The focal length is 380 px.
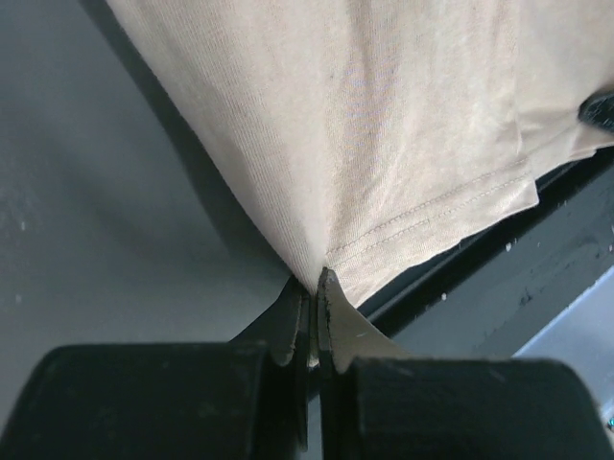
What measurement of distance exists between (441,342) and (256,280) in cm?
14.4

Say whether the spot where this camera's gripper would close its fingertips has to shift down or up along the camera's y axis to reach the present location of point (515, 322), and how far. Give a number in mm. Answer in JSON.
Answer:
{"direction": "down", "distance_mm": 47}

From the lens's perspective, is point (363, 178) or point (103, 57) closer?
point (103, 57)

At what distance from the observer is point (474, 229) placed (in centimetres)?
17.9

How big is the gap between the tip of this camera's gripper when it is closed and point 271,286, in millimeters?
18

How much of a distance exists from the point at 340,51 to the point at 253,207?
5.7 centimetres

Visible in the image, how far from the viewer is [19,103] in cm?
8.8

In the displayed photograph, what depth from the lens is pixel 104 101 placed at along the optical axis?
9.5 cm

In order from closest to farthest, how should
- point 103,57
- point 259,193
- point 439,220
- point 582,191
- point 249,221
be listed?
point 103,57, point 259,193, point 249,221, point 439,220, point 582,191

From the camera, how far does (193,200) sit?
0.389 feet

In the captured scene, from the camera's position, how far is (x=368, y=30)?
0.390 feet

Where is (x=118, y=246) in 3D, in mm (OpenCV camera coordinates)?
(-59, 5, 113)

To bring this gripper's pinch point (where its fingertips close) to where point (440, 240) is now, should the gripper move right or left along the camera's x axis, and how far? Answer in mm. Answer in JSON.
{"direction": "right", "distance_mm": 57}

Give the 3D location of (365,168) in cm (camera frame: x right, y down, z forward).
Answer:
(2.0, -2.3, 14.0)

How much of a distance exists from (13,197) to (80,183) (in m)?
0.015

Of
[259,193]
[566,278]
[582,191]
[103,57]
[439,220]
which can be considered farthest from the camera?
[566,278]

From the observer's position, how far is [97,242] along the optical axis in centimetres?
11.0

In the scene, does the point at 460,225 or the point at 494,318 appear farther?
the point at 494,318

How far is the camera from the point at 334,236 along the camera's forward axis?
0.472ft

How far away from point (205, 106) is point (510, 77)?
5.11 inches

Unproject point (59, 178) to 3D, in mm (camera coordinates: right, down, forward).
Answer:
(-67, -14, 98)

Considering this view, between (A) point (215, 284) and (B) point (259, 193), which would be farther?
(A) point (215, 284)

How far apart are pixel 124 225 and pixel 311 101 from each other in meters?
0.069

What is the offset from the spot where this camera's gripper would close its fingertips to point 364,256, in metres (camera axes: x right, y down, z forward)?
(0.020, -0.009, 0.004)

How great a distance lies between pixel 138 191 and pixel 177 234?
1.9 centimetres

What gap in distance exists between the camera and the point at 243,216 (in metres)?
0.131

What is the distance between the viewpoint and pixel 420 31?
0.128 metres
